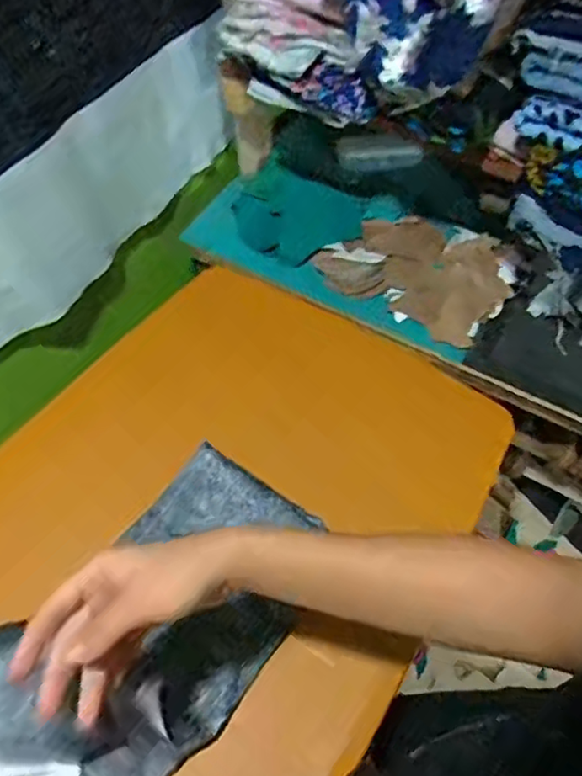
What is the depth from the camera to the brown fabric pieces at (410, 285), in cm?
101.6
